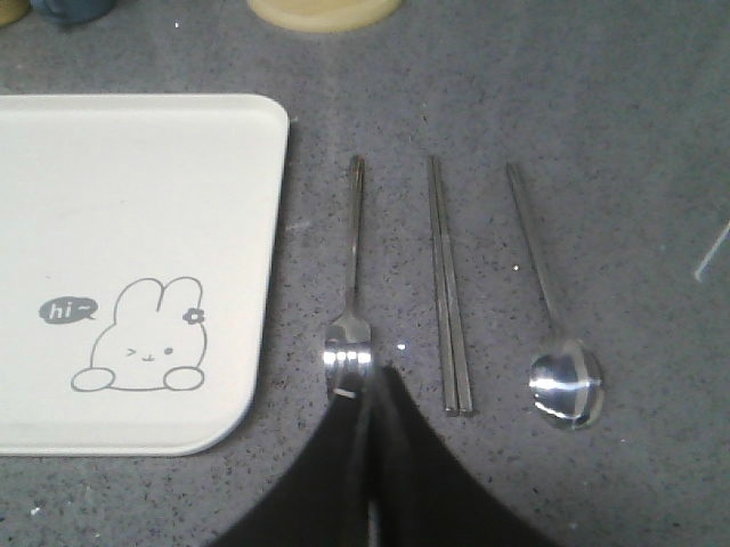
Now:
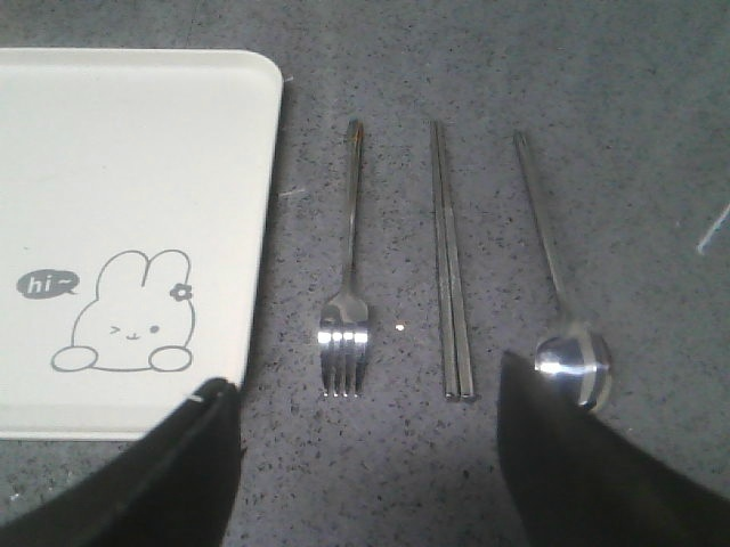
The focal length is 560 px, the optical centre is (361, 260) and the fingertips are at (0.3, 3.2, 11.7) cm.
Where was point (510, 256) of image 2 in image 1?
[505, 279]
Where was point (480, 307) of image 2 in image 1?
[477, 326]
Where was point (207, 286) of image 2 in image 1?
[218, 310]
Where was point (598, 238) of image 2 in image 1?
[588, 261]
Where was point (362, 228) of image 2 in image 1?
[364, 254]
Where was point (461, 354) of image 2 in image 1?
[459, 371]
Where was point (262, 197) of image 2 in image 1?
[270, 228]
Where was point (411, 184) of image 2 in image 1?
[410, 213]
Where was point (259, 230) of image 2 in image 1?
[267, 258]
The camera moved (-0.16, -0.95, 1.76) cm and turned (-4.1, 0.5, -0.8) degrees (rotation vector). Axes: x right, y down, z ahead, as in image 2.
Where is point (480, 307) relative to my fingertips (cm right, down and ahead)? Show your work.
Same point in image 1: (477, 326)
Lens distortion: small
With the camera's turn undone = (477, 326) rotated by (4.1, -0.5, 0.8) degrees = (471, 287)
Shift in y = 287 - 307 = -20 px
Pixels from centre = 287 - 260 = 27 px
Depth = (focal length * move down - pixels from centre * move ahead) / shift = (560 * (-0.95) - 27 * 1.76) / (-20) = (-532 - 47.52) / (-20) = -579.52 / (-20) = 29.0 cm
Right of the camera = (x - centre x) * depth / focal length = (480 - 361) * 29.0 / 560 = 6.2 cm
Down from the camera = (y - centre y) * depth / focal length = (307 - 260) * 29.0 / 560 = 2.4 cm
From the fingertips = (right, down, depth) - fingertips = (6.2, 2.4, 29.0) - (0.3, 3.2, 11.7) = (5.9, -0.8, 17.3) cm
Would the fingertips close on that exact spot? no
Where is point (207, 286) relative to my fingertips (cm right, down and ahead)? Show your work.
Same point in image 1: (218, 310)
Lens distortion: small
With the camera's turn undone = (218, 310) rotated by (4.1, -0.5, 0.8) degrees = (213, 268)
Shift in y = 268 - 286 = -18 px
Pixels from centre = 268 - 260 = 8 px
Depth = (focal length * move down - pixels from centre * move ahead) / shift = (560 * (-0.95) - 8 * 1.76) / (-18) = (-532 - 14.08) / (-18) = -546.08 / (-18) = 30.3 cm
Right of the camera = (x - centre x) * depth / focal length = (207 - 361) * 30.3 / 560 = -8.3 cm
Down from the camera = (y - centre y) * depth / focal length = (286 - 260) * 30.3 / 560 = 1.4 cm
From the fingertips = (right, down, depth) - fingertips = (-8.3, 1.4, 30.3) - (0.3, 3.2, 11.7) = (-8.6, -1.8, 18.6) cm
Would the fingertips close on that exact spot? no
